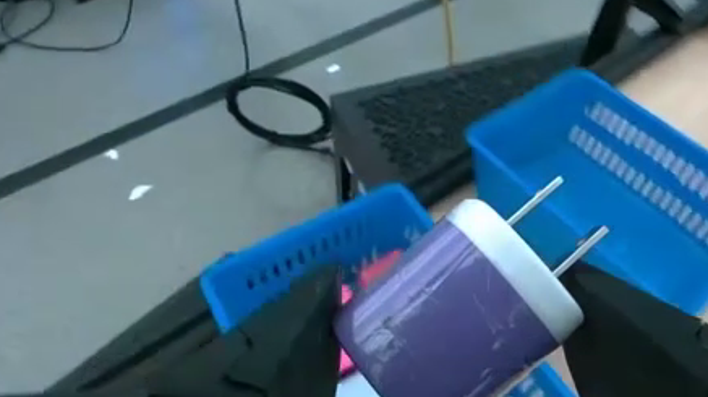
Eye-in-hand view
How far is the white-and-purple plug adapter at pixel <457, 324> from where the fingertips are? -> Approximately 1.1 inches.
